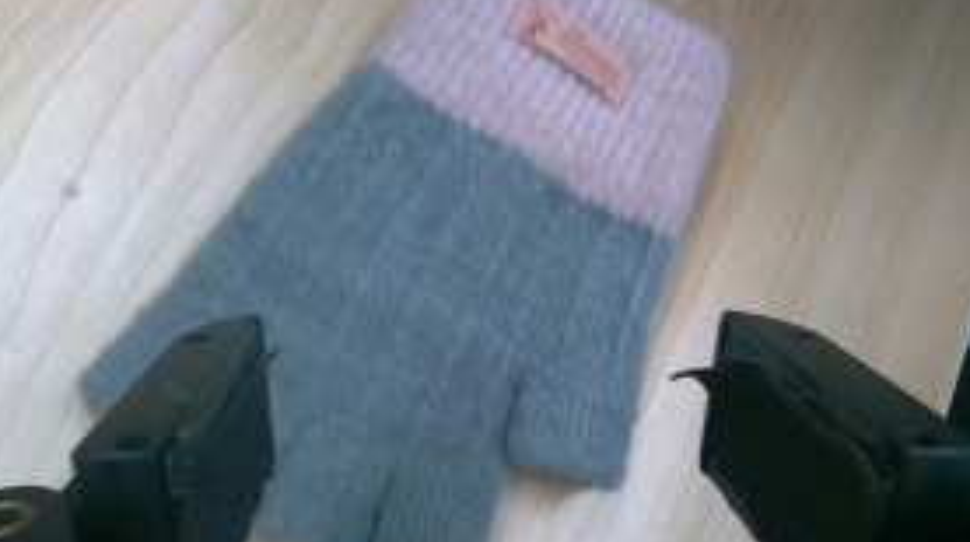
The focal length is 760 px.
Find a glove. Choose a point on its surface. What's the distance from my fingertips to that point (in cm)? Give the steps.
Where the fingertips would meet: at (471, 348), depth ≈ 10.8 cm
Glove: at (439, 246), depth ≈ 19.2 cm
Ahead = object depth - fingertip depth = 19.2 - 10.8 = 8.4 cm
Right of the fingertips ≈ -0.4 cm
Down from the fingertips ≈ -2.9 cm
Total distance = √(ahead² + right² + down²) = √(8.4² + (-0.4)² + (-2.9)²) = 8.9 cm
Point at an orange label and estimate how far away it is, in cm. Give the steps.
Pixel: (548, 29)
Edge pixels: (518, 9), (628, 83)
Apparent span = √((628 - 518)² + (83 - 9)²) = 133 px
True span ≈ 3.9 cm
Distance from the camera = focal length · true span / apparent span = 760 · 3.9 / 133 = 22.3 cm
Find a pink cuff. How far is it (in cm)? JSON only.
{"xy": [621, 145], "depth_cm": 21.6}
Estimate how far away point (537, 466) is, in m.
0.186
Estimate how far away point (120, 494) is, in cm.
7.3
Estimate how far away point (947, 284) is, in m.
0.232
